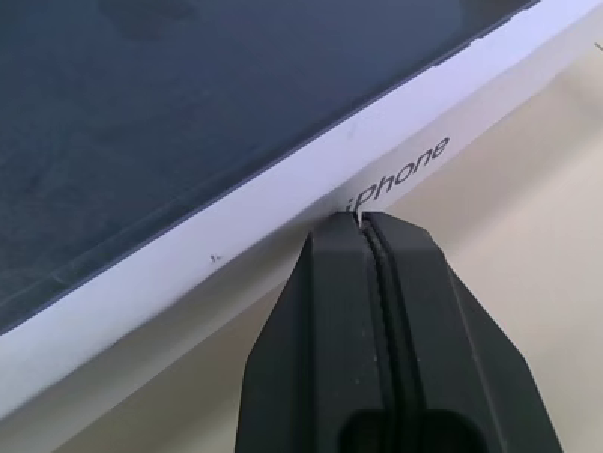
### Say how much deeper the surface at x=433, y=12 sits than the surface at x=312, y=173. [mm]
Approx. 24 millimetres

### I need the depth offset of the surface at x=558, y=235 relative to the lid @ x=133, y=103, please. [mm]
Approx. 57 millimetres

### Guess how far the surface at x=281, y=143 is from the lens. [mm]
Approx. 93 millimetres

